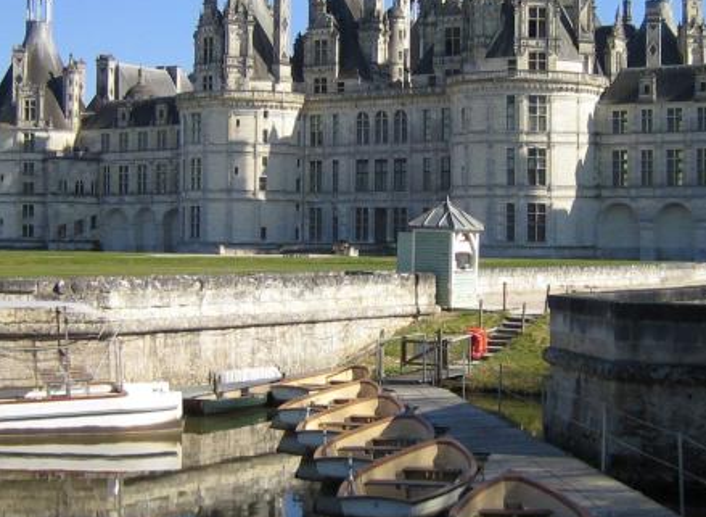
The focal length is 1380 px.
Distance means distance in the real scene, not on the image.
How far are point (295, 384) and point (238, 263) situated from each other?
26833mm

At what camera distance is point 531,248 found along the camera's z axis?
222 ft

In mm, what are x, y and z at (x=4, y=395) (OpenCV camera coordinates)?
(-7140, 2799, 28290)

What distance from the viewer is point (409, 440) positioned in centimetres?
2331

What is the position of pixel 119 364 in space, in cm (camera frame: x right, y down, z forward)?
(-533, 243, 3154)

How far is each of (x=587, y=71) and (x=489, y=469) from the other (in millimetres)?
49744

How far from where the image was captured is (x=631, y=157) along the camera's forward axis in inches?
2677

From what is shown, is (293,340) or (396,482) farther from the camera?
(293,340)

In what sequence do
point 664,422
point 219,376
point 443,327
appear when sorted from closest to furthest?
1. point 664,422
2. point 219,376
3. point 443,327

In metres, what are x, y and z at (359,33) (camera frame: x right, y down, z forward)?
(0.38, -12.90, 79.12)

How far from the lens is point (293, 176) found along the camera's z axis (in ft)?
259

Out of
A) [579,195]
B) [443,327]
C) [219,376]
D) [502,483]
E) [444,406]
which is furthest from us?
[579,195]

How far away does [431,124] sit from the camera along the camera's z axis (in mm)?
74245

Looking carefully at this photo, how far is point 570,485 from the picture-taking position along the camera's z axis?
62.4ft

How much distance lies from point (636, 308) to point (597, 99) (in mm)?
49458

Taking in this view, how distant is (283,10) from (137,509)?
194 feet

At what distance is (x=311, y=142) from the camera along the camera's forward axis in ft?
258

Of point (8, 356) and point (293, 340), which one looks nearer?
point (8, 356)

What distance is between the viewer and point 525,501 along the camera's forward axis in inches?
647

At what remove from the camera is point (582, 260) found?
66906 mm

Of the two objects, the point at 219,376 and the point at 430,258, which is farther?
the point at 430,258

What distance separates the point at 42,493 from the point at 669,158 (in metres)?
49.6

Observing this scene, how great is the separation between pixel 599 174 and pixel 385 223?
1362 cm
